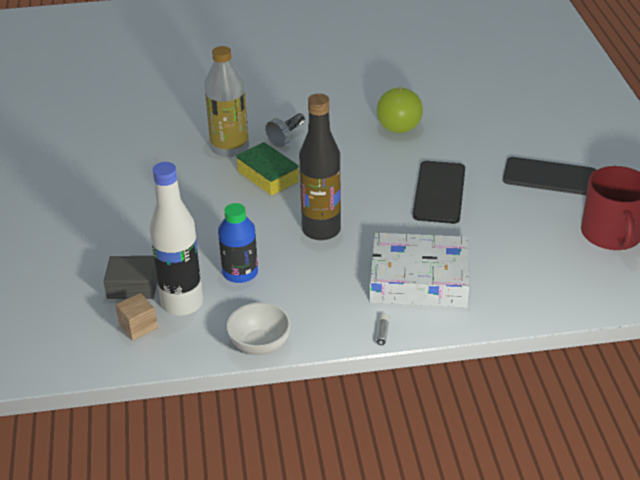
What distance separates the surface at 253,76 from the camera? Answer: 201 cm
How far back from the lens is the cube near 136,316? Answer: 146 cm
Give the 3D distance separating the bottle near 237,245 and the bolt near 283,129. Answer: 34 cm
Does the bolt near 283,129 or the bottle near 237,245 sit farther from the camera? Answer: The bolt
